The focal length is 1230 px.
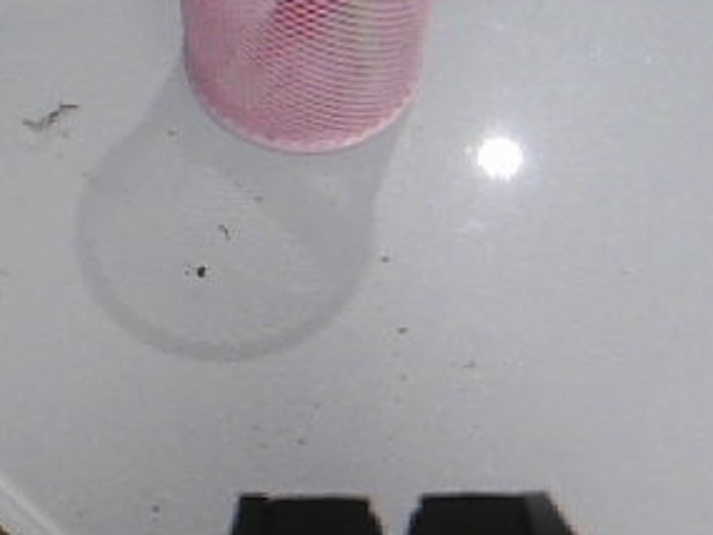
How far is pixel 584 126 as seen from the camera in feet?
1.36

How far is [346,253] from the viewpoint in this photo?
38.7 cm

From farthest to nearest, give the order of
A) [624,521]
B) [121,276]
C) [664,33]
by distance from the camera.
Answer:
[664,33] > [121,276] > [624,521]

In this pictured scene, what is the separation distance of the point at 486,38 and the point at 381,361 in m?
0.13

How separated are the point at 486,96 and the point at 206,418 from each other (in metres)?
0.15

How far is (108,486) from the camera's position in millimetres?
350

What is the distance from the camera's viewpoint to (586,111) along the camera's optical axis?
417 mm

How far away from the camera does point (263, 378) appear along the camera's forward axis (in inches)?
14.47

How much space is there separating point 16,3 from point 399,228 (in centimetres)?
15.4

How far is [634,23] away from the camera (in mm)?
435

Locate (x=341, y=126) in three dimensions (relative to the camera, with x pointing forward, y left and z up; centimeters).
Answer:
(39.3, 0.5, 4.5)

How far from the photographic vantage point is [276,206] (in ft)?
1.29

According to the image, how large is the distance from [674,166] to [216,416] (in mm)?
173

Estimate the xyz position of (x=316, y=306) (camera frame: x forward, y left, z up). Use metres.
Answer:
(0.379, 0.012, -0.012)

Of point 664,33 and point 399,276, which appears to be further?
point 664,33

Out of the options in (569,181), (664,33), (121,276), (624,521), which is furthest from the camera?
(664,33)

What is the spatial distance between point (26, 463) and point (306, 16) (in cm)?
14.9

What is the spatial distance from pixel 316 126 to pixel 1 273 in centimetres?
10.7

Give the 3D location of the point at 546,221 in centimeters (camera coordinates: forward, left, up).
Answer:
(39.7, -6.2, 1.5)

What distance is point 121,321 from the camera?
0.37 m

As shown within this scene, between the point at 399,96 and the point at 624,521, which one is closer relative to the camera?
the point at 624,521

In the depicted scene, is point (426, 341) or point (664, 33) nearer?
point (426, 341)

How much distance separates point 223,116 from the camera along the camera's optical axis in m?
0.40
